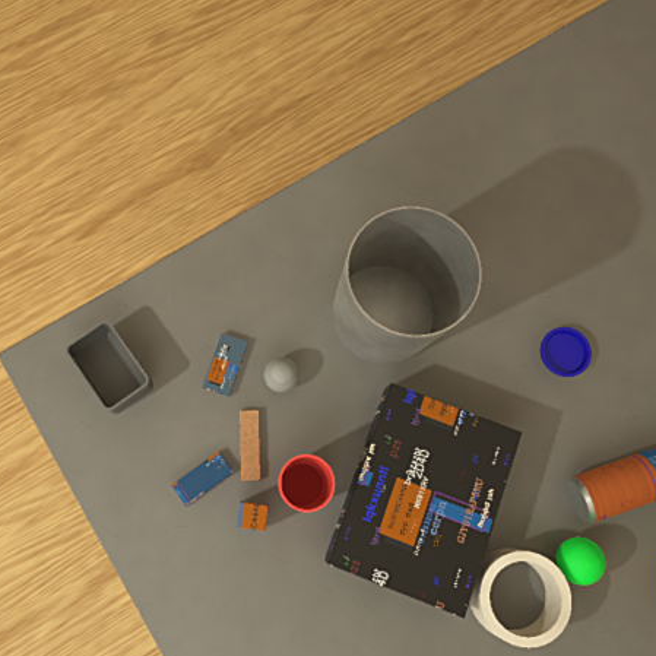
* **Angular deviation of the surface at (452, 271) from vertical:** 1°
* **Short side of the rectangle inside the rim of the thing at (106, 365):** 2.1 in
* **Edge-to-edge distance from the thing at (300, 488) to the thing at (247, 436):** 0.8 in
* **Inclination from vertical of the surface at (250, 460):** 90°
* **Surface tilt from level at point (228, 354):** 0°
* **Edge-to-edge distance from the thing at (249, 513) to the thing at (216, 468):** 1.2 in
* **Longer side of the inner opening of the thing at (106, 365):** 3.3 in
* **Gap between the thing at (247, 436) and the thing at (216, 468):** 0.3 in
